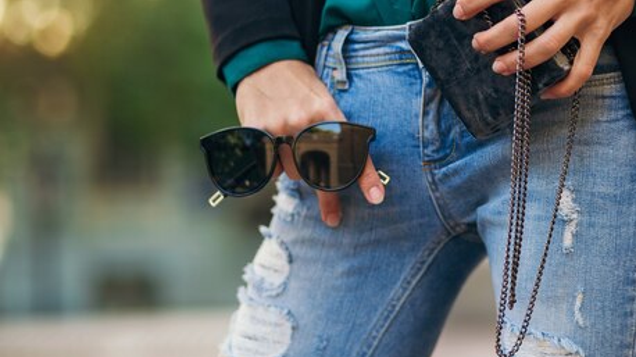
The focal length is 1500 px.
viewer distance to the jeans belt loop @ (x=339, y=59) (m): 1.36
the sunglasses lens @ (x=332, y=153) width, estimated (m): 0.06
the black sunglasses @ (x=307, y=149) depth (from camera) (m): 1.31
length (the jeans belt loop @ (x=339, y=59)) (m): 0.06
